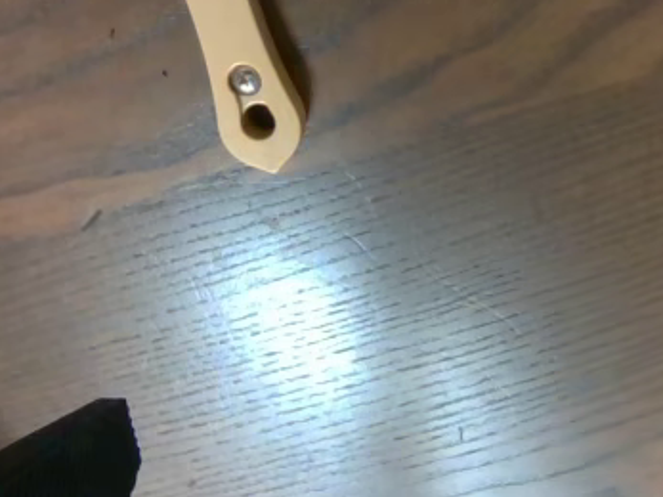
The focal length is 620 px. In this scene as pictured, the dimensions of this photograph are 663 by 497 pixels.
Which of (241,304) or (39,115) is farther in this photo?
(241,304)

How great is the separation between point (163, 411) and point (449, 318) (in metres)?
0.120

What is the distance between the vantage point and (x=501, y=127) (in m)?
0.199

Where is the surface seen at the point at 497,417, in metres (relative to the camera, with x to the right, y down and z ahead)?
(0.069, 0.070, 0.253)

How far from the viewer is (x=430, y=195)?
0.212m

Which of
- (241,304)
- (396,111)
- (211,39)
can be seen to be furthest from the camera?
(241,304)

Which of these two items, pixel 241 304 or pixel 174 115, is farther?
pixel 241 304

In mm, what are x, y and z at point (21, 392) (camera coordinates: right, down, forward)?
(-118, 55, 262)

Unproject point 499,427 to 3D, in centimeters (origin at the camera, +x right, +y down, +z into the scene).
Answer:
(7.1, 7.5, 25.6)

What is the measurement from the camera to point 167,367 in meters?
0.252

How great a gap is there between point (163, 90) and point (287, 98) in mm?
44

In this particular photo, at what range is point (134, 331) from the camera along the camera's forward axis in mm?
246

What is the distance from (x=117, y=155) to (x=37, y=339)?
8.2 cm

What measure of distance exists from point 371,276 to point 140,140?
90mm

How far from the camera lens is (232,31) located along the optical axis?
7.05 inches

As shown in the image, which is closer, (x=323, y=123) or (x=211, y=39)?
(x=211, y=39)

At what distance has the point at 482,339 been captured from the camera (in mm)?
237

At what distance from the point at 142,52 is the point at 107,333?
106mm

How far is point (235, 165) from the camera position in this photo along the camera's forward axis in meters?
0.214

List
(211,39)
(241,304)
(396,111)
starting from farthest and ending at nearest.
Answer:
(241,304) → (396,111) → (211,39)

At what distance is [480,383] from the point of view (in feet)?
0.808

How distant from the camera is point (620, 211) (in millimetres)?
209

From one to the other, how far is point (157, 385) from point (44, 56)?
126mm
